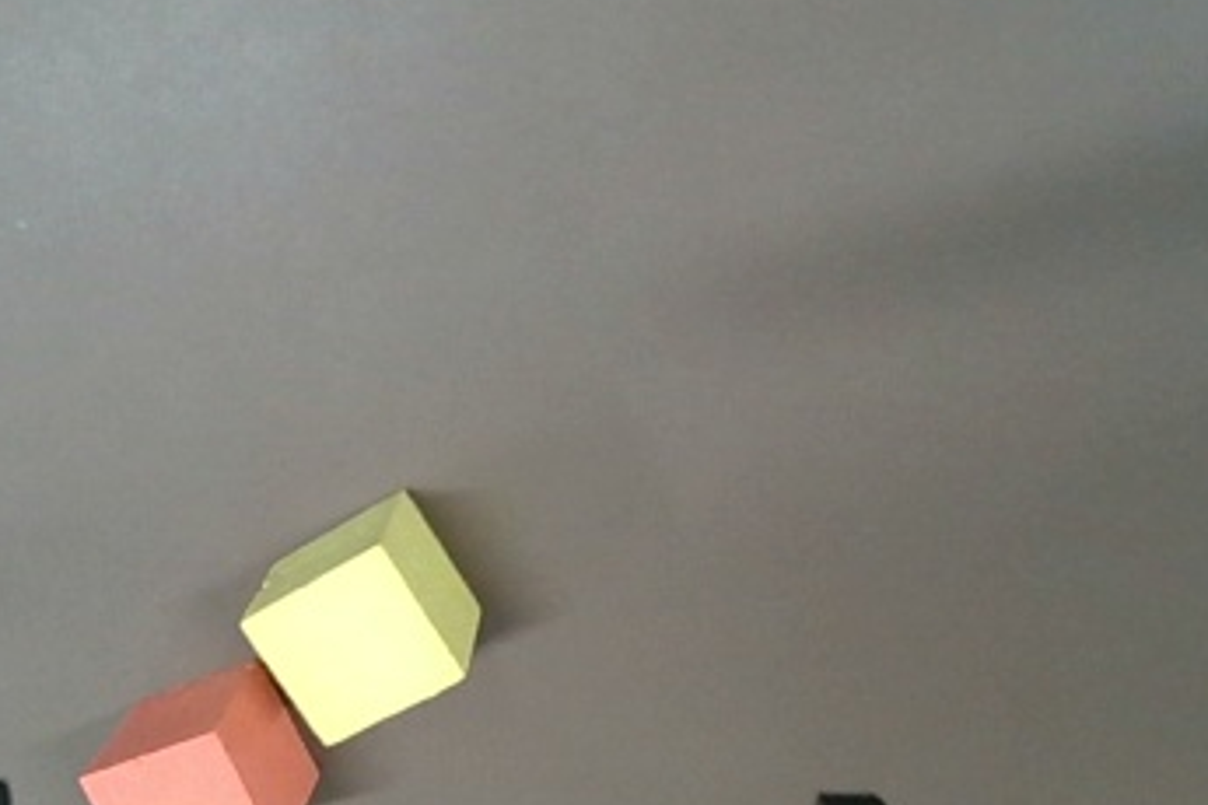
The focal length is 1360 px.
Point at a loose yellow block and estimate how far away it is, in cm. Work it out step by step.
Position in the image: (362, 610)
Edges: (312, 539), (416, 705)
Apparent size = √((416 − 312)² + (705 − 539)²) = 196 px
Real size ≈ 7.5 cm
Depth = focal length × real size ÷ apparent size = 1360 × 7.5 ÷ 196 = 52.0 cm
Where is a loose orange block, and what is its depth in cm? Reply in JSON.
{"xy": [201, 778], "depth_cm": 50.7}
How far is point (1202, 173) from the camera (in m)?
0.480
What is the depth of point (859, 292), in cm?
50.1
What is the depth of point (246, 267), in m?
0.520
